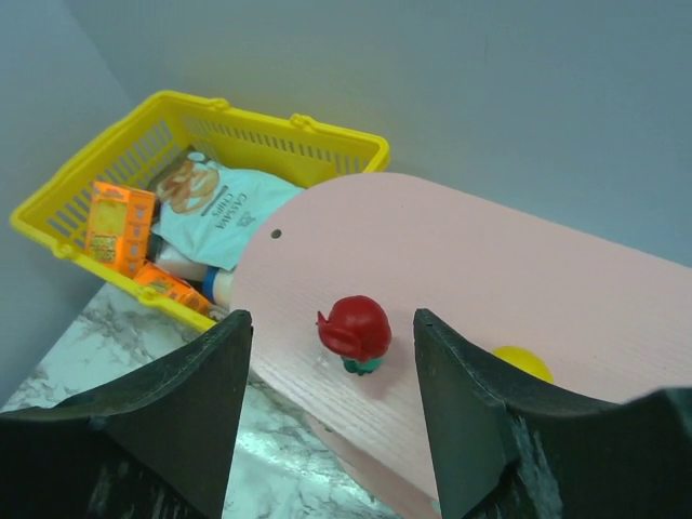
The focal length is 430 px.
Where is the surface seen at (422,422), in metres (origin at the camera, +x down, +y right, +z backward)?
(0.084, 0.038, -0.222)

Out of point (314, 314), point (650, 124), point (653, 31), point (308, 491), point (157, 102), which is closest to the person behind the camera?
point (314, 314)

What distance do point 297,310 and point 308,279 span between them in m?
0.023

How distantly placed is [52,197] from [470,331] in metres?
0.634

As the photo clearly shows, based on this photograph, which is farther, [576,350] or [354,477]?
[354,477]

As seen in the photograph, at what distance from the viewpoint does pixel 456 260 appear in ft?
0.886

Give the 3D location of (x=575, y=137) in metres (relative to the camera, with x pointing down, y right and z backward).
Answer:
(-0.152, 0.279, -0.517)

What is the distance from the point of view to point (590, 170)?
54.3 cm

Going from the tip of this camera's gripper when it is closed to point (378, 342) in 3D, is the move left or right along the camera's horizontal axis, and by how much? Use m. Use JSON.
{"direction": "right", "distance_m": 0.021}

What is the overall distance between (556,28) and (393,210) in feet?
0.990

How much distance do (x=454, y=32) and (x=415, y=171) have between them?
0.226 m

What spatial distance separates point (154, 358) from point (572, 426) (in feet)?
2.446

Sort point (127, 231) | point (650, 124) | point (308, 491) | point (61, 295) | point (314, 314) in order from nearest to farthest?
point (314, 314) → point (650, 124) → point (308, 491) → point (127, 231) → point (61, 295)

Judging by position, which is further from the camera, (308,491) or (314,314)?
(308,491)

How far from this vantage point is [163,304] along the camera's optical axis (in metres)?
0.445

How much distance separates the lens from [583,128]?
0.503 meters

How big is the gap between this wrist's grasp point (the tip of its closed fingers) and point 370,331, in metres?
0.061

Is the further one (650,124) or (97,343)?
(97,343)

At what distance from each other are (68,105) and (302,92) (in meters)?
0.411

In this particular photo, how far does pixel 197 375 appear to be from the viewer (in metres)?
0.094

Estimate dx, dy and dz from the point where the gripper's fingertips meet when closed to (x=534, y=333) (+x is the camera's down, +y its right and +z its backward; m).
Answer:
(0.020, 0.109, -0.085)

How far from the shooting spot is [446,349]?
0.102 meters

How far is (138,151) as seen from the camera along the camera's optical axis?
0.705 meters

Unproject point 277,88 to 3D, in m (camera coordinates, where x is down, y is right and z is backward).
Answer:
(-0.266, -0.110, -0.649)

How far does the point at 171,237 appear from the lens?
0.640 meters

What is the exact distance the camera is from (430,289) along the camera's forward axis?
0.262m

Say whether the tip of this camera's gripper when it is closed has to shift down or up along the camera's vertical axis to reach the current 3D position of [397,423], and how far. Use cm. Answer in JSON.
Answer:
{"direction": "down", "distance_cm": 6.6}
